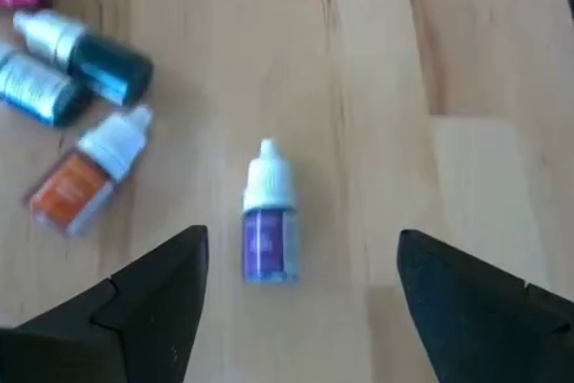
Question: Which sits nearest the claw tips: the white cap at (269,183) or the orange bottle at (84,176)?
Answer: white cap

